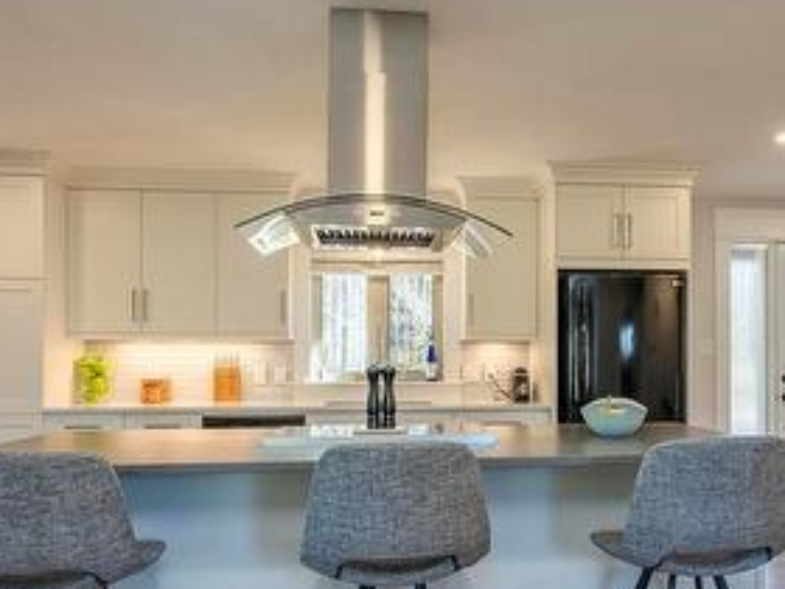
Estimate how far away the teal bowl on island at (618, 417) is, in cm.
261.9
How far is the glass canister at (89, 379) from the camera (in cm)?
507.0
